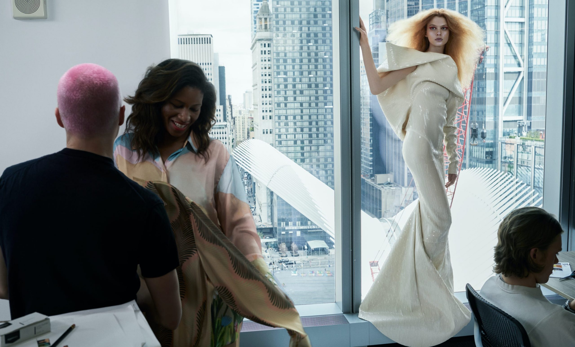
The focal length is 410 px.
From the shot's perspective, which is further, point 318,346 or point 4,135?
point 318,346

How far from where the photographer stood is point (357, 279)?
2.61 metres

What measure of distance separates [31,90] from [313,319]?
2019 mm

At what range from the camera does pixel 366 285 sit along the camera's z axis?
269 cm

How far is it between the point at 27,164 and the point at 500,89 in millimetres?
2827

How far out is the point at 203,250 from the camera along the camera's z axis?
1396 millimetres

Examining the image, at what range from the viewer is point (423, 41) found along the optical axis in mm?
2422

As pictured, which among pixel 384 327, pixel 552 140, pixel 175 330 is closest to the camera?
pixel 175 330

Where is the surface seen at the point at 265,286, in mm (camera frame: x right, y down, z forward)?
(-75, 391, 1414)

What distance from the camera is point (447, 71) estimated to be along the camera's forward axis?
2.29 metres

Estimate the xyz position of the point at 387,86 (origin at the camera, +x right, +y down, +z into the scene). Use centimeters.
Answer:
(57, -50, 234)

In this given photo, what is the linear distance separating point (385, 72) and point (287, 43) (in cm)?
60

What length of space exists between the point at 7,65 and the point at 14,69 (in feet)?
0.12

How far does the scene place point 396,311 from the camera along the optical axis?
242 cm

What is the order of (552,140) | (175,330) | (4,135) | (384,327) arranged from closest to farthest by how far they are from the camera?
(175,330) → (4,135) → (384,327) → (552,140)

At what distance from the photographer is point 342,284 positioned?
8.50 feet

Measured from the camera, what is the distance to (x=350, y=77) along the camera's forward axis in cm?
246

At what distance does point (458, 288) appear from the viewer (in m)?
2.87

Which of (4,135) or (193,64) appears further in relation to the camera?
(4,135)

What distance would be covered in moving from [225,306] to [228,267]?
185 mm

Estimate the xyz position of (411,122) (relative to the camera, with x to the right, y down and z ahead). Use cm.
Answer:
(70, -29, 230)

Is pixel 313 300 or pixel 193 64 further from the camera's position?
pixel 313 300

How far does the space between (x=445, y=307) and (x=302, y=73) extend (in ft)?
5.24
